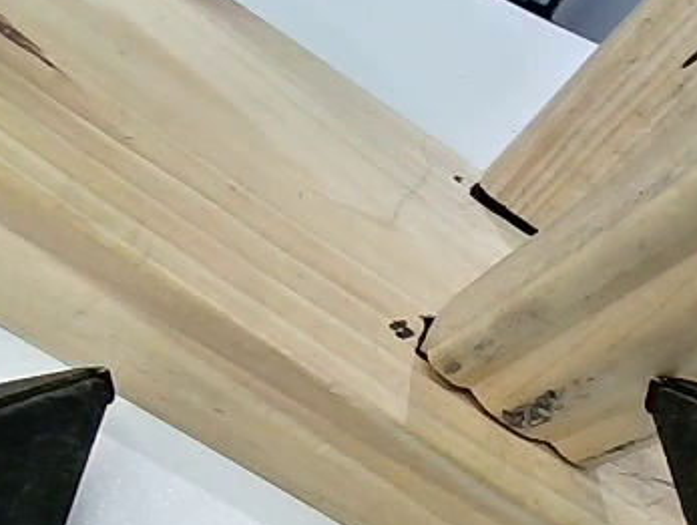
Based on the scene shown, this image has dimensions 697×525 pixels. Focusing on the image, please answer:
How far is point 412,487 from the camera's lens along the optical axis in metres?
0.107

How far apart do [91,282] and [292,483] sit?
5.0 cm

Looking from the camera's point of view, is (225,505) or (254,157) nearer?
(225,505)

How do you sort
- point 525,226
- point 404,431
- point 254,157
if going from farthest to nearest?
1. point 525,226
2. point 254,157
3. point 404,431

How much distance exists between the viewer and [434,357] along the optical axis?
4.50 inches

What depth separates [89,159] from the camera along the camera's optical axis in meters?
0.116

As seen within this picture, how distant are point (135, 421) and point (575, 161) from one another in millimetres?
141

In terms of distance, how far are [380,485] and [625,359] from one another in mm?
49

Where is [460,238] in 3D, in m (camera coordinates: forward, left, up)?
(0.173, -0.032, 0.007)

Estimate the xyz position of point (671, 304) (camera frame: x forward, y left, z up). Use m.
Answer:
(0.089, -0.049, -0.006)

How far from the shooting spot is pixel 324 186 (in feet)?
0.505

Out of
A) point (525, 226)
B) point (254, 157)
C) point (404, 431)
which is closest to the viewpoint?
point (404, 431)

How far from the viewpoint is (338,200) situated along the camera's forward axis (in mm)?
152

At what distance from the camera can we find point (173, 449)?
11.0 centimetres

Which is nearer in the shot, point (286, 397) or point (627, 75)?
point (286, 397)

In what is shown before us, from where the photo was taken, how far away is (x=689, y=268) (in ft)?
0.281

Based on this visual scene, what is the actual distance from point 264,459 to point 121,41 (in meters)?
0.109

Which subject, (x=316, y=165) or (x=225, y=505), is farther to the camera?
(x=316, y=165)

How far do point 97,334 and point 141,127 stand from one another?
4.6 cm

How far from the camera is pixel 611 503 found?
101 millimetres

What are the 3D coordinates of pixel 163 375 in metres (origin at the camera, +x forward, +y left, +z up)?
(0.110, 0.033, -0.020)

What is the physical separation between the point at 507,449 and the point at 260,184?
7.7 centimetres

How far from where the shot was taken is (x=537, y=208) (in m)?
0.193
